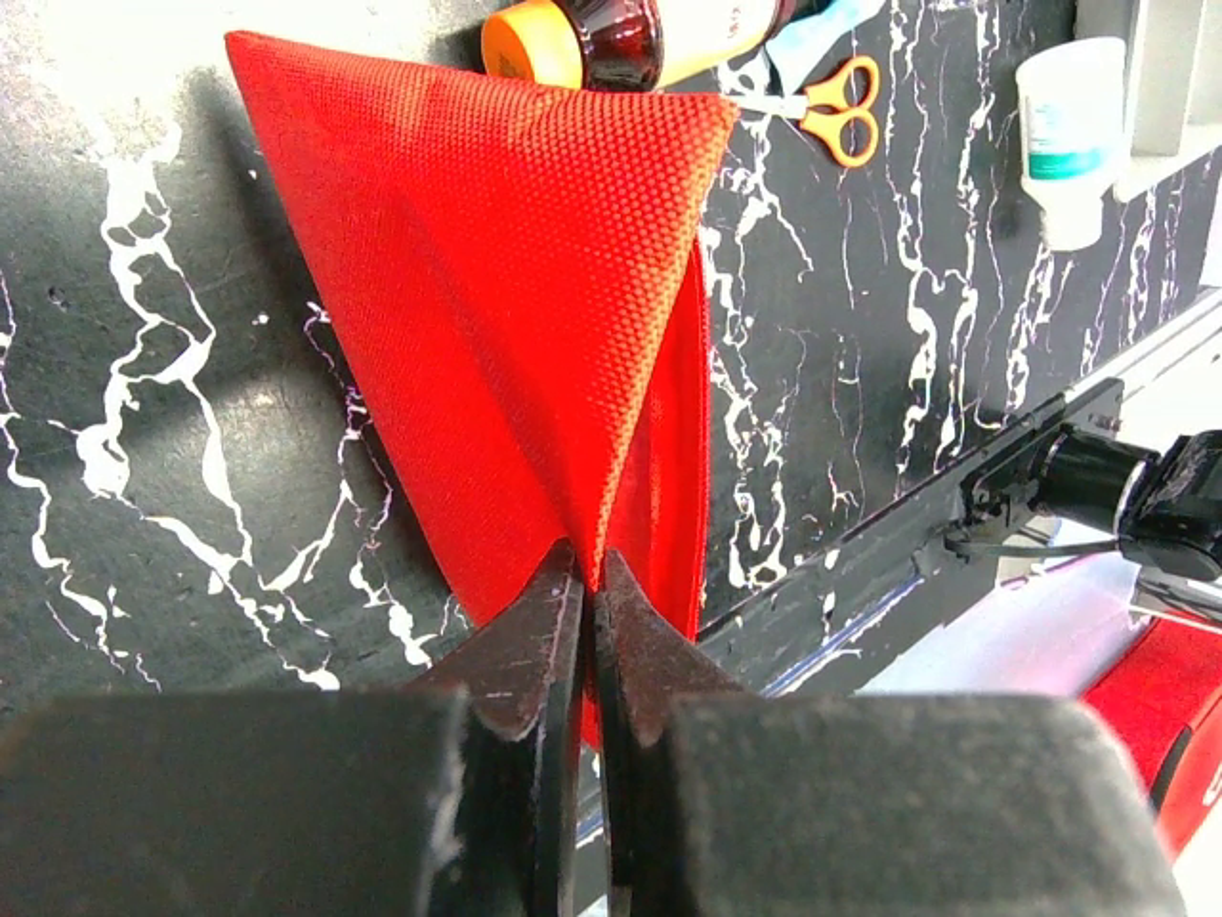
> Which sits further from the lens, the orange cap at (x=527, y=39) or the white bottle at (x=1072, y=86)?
the white bottle
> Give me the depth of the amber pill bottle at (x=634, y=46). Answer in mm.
213 mm
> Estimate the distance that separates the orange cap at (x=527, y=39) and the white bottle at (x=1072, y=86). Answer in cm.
31.3 cm
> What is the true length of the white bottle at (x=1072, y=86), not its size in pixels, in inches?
4.1 in
